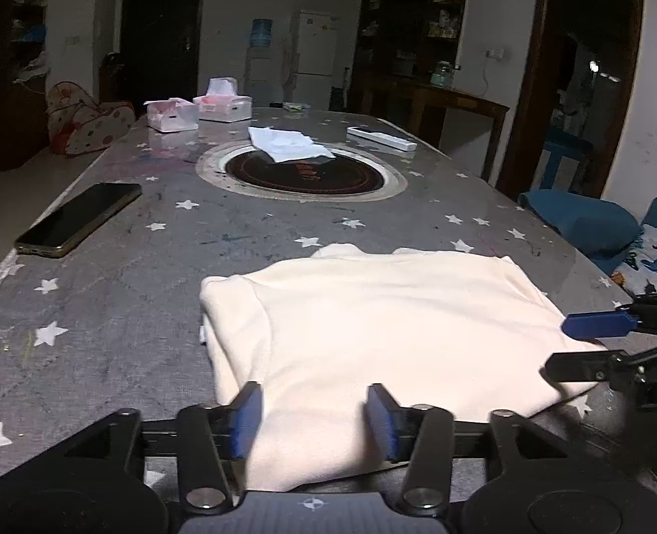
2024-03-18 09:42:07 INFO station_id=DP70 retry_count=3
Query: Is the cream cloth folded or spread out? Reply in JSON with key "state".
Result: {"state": "folded"}
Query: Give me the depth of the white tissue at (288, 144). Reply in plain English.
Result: 0.640 m or so.
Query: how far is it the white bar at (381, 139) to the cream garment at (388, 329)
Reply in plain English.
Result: About 0.627 m apart.
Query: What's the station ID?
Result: DP70
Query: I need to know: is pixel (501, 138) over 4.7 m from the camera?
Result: No.
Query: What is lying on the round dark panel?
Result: A white sheet of paper or tissue
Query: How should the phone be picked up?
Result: Gently, by its edges
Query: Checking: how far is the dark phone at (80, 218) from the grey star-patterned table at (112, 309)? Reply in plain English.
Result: Just about 0.159 m.
